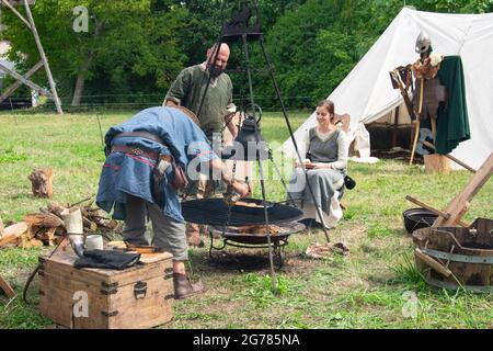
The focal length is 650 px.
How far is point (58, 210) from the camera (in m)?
5.844
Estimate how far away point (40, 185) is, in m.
7.160
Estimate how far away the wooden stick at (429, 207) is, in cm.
455.1
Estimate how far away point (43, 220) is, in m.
5.445
